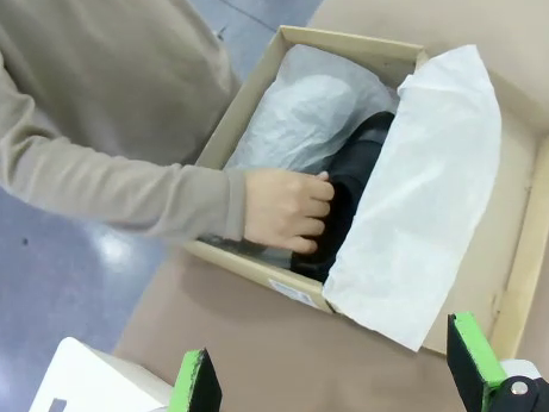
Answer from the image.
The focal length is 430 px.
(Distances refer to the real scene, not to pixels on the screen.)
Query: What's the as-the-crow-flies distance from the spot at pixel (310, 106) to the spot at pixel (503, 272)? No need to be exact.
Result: 12 inches.
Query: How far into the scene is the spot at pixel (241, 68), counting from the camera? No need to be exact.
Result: 80 inches.
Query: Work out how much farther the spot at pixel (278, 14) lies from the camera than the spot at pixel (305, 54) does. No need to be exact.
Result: 60 inches.
